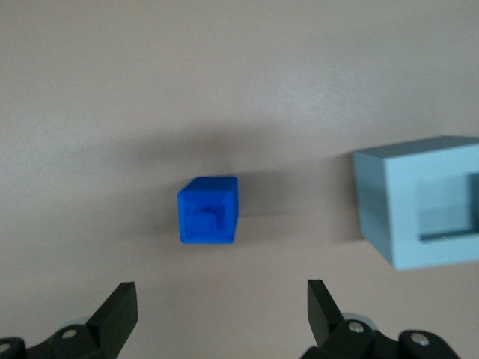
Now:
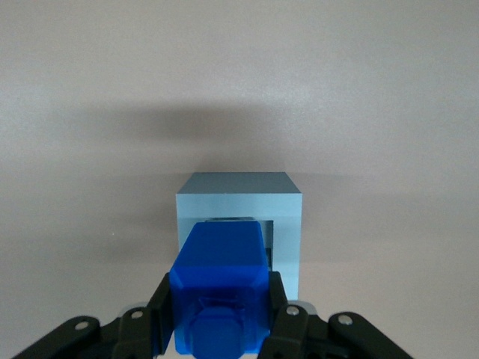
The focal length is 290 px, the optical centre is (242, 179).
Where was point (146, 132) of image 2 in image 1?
[303, 119]
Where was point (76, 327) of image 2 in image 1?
on the gripper
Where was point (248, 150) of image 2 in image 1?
[403, 121]
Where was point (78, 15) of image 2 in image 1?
[234, 22]
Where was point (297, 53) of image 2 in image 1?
[444, 17]
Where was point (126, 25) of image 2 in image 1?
[278, 23]
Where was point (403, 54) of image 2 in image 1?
out of view
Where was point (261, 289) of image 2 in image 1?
moved
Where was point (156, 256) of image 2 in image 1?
[320, 239]
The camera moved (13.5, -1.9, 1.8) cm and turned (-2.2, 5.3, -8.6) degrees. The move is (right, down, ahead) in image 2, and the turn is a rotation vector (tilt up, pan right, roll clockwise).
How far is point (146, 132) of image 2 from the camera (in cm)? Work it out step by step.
In image 1: (303, 119)
Lens distortion: small
Corrected for the turn = (303, 119) rotated by (2.2, -5.3, 8.6) degrees = (285, 116)
Parallax in x = 285 − 146 = 139 px
Pixels from centre = 285 − 242 = 43 px
Depth = (focal length × move right − pixels from centre × move ahead) ÷ parallax = (290 × 13.5 − 43 × 1.8) ÷ 139 = (3915 − 77.4) ÷ 139 = 3837.6 ÷ 139 = 27.6 cm
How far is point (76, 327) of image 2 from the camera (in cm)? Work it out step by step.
In image 1: it moves with the camera, so can't triangulate
Depth ≈ 9.9 cm
